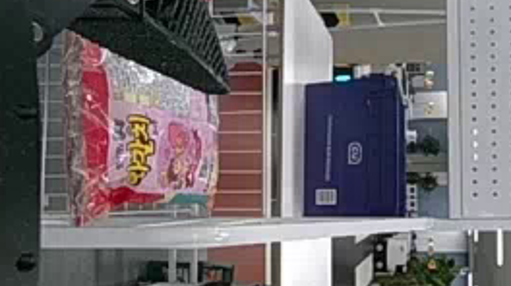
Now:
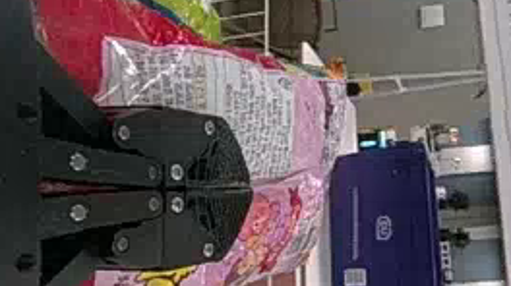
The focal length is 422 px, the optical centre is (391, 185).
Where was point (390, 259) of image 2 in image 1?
[359, 182]
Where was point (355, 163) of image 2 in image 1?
[329, 91]
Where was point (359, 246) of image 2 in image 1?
[331, 169]
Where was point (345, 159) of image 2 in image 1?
[318, 87]
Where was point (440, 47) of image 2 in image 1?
out of view
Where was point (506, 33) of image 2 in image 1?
out of view
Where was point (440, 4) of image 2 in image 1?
out of view
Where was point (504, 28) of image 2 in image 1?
out of view
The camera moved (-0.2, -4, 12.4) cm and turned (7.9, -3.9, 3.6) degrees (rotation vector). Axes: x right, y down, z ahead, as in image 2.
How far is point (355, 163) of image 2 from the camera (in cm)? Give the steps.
Match in image 1: (329, 91)
Lens distortion: small
With the camera's turn undone = (329, 91) rotated by (-7.9, 3.9, -3.6) degrees = (355, 154)
Disparity in y = 154 − 163 = -9 px, too small to triangulate
Depth ≈ 136.0 cm
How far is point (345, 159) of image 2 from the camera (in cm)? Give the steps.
Match in image 1: (318, 87)
Lens distortion: small
With the camera's turn undone = (318, 87) rotated by (-7.9, 3.9, -3.6) degrees = (345, 151)
Disparity in y = 151 − 159 = -8 px, too small to triangulate
Depth ≈ 137.1 cm
